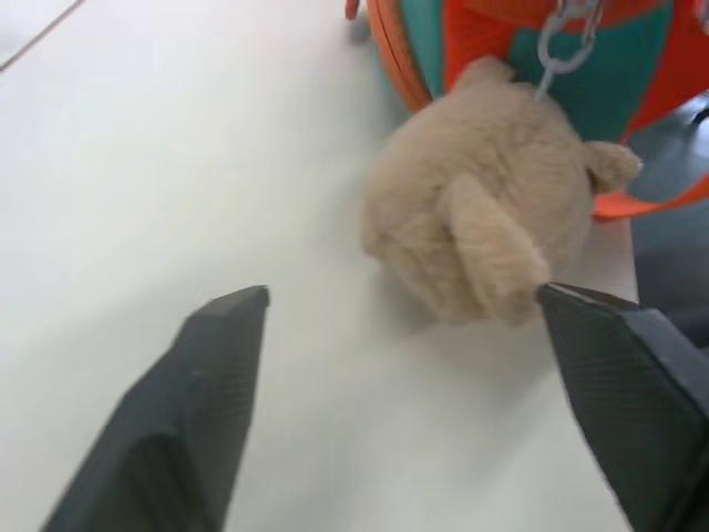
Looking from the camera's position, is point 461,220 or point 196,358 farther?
point 461,220

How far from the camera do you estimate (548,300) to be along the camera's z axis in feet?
0.32

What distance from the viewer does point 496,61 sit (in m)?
0.14

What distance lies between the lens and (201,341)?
7.0 cm

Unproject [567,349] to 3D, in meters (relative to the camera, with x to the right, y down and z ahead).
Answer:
(0.043, 0.017, 0.088)

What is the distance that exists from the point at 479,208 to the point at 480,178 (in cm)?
1.6

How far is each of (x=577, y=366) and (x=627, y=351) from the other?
0.02 m

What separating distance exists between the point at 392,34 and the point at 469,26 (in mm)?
49

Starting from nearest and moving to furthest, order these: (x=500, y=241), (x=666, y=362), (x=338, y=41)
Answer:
(x=666, y=362) < (x=500, y=241) < (x=338, y=41)

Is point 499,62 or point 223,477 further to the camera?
point 499,62

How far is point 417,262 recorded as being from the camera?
129 millimetres

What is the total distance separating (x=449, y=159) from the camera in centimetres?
12.5

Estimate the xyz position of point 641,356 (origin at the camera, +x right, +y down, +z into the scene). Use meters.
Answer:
(0.043, 0.013, 0.064)

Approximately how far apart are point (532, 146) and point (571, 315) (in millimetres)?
60

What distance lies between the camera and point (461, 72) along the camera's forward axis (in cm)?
15.2

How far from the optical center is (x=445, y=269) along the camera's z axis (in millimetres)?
127

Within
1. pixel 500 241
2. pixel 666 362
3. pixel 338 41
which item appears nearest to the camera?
pixel 666 362

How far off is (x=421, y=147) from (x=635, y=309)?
7.5 centimetres

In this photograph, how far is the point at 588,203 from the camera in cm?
13.2

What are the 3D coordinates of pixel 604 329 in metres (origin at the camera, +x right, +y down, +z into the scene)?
(0.043, 0.011, 0.074)

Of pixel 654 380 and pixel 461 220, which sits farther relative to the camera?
pixel 461 220

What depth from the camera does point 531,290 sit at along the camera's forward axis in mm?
104
